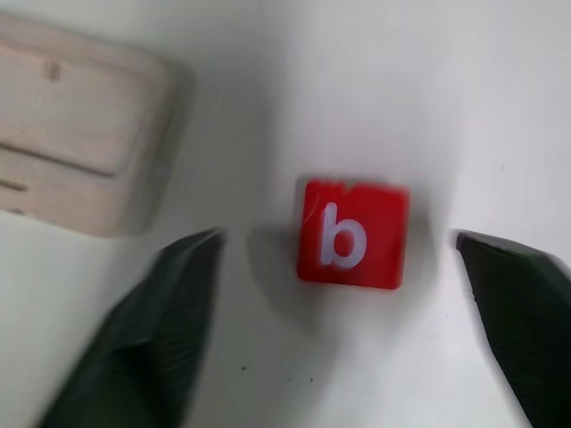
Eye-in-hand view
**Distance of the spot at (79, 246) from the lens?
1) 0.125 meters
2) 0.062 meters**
1) 0.125 meters

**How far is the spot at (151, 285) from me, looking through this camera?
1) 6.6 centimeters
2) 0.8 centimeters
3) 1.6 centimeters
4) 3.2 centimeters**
1) 6.6 centimeters

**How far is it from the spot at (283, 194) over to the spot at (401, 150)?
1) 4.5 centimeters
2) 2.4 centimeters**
1) 4.5 centimeters

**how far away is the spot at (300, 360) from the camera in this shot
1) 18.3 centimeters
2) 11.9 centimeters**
2) 11.9 centimeters

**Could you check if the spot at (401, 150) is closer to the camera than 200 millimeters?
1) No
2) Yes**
2) Yes

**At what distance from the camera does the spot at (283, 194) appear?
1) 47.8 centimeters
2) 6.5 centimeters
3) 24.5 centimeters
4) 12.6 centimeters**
4) 12.6 centimeters

